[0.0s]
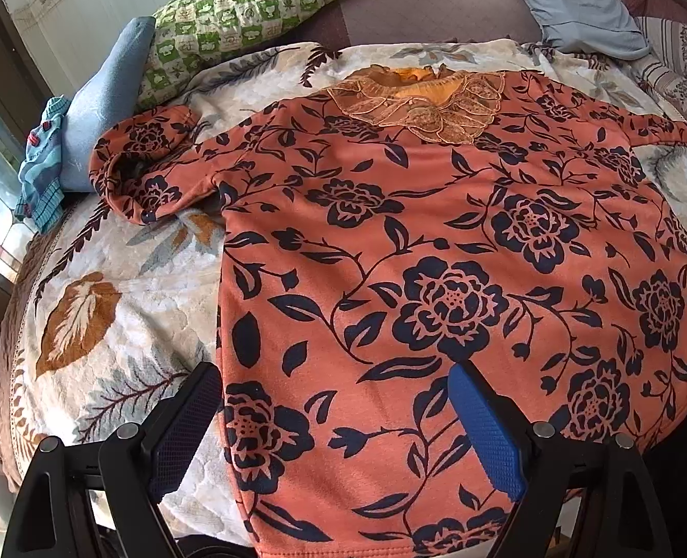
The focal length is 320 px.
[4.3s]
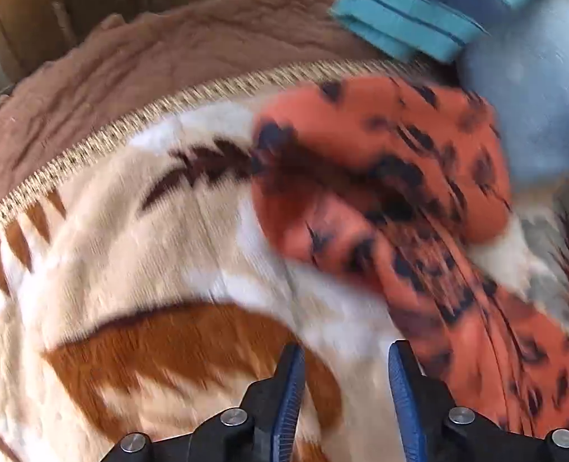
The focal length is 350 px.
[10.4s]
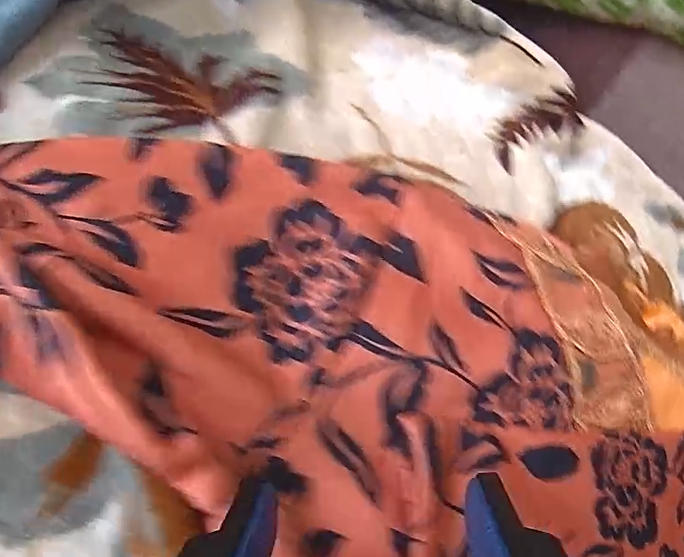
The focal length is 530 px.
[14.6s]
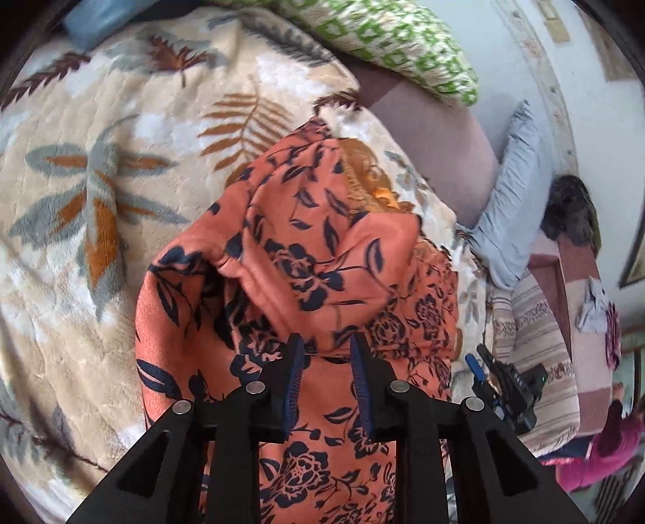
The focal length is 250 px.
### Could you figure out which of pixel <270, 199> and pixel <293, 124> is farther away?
Pixel <293, 124>

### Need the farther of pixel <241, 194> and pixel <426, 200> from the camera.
Pixel <426, 200>

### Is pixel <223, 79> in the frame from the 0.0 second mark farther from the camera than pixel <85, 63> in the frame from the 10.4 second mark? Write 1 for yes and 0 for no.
1

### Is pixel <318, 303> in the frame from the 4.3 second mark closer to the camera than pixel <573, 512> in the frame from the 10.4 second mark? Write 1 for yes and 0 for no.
1

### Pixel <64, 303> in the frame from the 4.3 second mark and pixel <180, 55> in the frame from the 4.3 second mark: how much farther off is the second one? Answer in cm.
5 centimetres

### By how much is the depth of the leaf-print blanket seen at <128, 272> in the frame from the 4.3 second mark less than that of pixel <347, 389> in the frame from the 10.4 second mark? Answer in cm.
6 centimetres

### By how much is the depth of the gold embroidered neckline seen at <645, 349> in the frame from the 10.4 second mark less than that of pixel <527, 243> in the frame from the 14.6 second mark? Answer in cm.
31 centimetres

